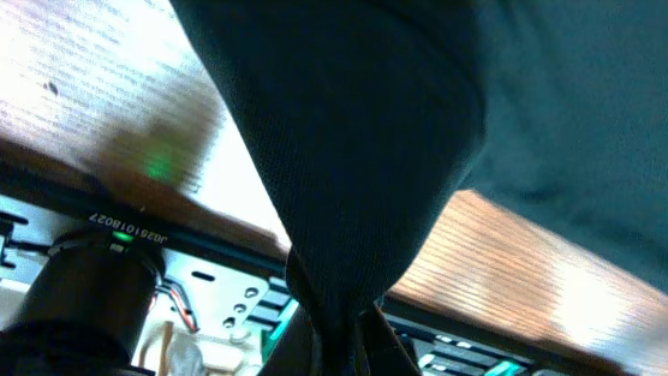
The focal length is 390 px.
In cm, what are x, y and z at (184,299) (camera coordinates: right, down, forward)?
(-9.7, 7.2, 25.5)

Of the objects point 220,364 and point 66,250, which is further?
point 220,364

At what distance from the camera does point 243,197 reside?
10.29 inches

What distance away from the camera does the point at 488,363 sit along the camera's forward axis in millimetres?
395

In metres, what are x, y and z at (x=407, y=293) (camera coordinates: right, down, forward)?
(0.064, 0.091, 0.340)

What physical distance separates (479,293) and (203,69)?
0.294 metres

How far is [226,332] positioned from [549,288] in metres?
0.288

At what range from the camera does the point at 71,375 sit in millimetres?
193

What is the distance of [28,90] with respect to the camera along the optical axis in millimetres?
205

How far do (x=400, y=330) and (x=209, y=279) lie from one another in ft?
0.577

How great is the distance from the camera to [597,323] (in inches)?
15.96

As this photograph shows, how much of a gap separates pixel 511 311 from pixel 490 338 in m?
0.034

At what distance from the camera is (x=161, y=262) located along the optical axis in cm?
24.7

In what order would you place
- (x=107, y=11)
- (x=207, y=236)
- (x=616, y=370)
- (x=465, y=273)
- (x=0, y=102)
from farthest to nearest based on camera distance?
(x=616, y=370)
(x=465, y=273)
(x=207, y=236)
(x=0, y=102)
(x=107, y=11)

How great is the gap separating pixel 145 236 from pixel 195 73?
0.341 feet

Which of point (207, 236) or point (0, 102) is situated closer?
point (0, 102)

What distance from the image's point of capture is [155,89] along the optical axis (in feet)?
0.693

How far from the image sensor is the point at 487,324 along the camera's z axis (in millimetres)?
383

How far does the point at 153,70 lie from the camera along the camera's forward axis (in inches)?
8.07

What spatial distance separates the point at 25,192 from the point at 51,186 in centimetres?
1.5

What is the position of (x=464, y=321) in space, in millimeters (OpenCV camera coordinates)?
(125, 128, 375)

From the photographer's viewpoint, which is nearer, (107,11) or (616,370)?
(107,11)

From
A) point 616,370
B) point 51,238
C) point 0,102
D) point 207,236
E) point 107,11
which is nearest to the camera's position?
point 107,11
